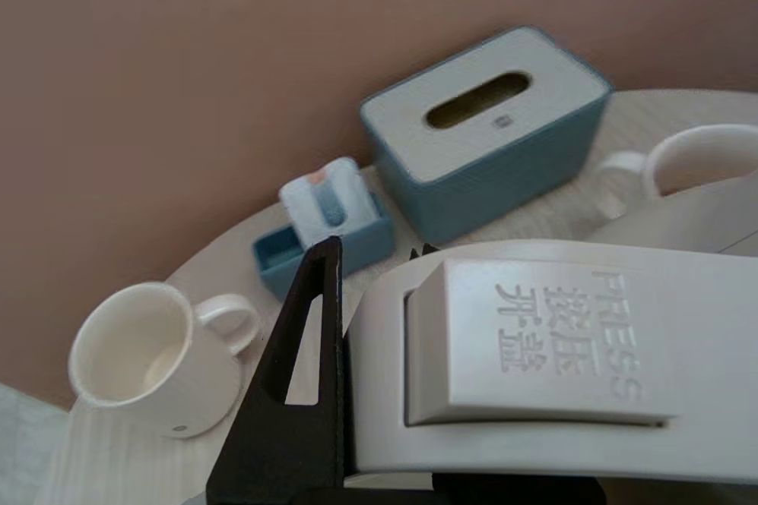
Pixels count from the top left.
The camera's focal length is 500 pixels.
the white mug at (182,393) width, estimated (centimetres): 12.5
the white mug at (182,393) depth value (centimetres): 33.9
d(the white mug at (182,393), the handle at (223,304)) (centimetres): 6.8
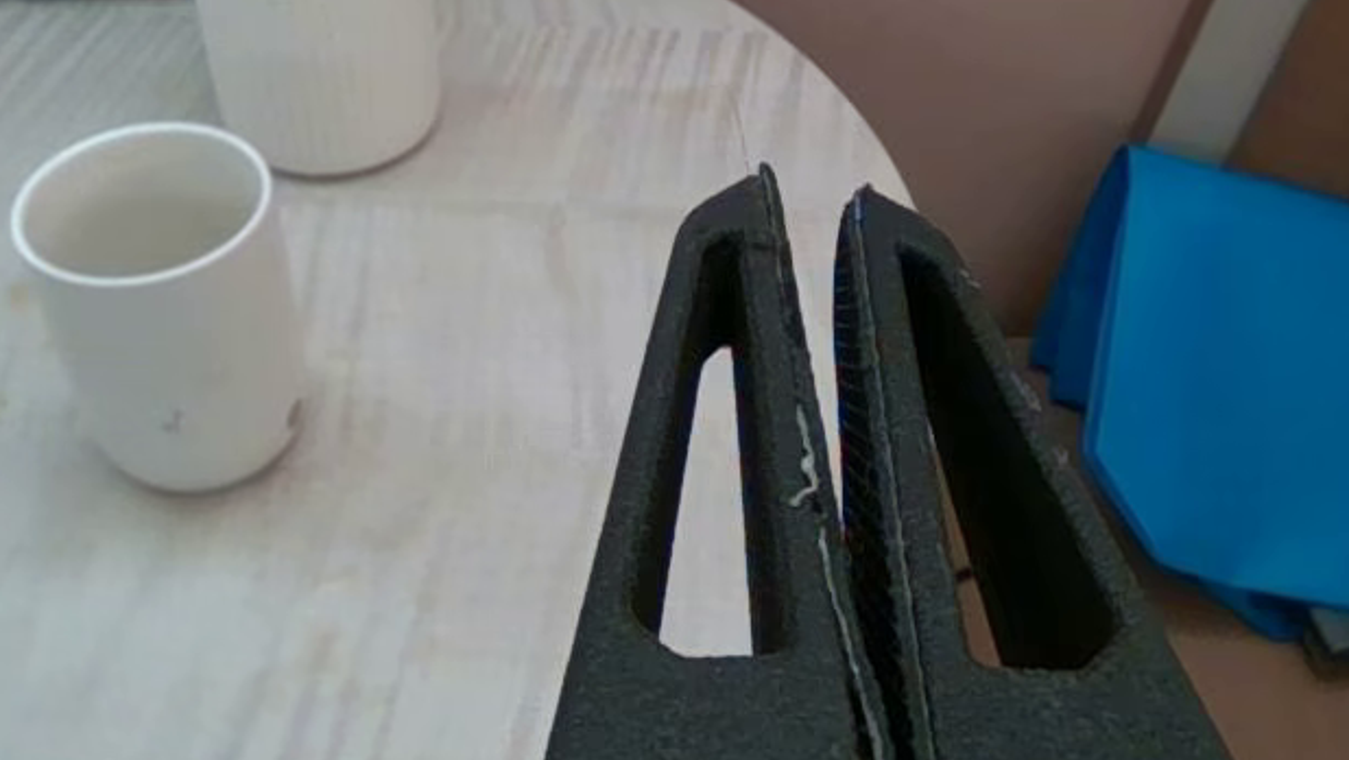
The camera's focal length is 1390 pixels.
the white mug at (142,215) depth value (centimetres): 43.2
